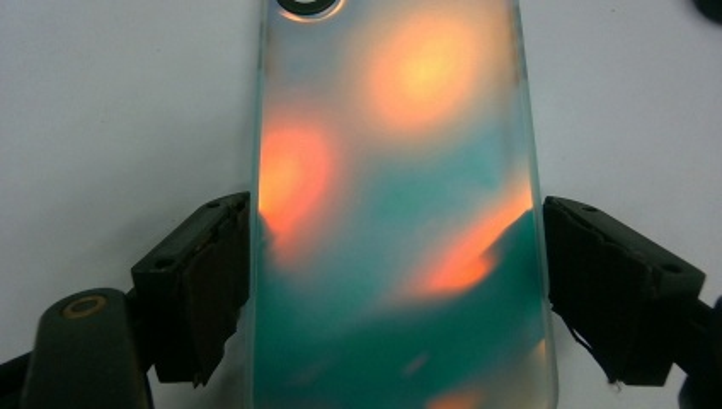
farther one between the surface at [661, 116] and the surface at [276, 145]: surface at [661, 116]
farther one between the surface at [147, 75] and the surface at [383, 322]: surface at [147, 75]
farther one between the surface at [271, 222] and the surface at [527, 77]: surface at [527, 77]
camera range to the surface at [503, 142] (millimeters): 88
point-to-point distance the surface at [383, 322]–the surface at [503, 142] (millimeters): 50
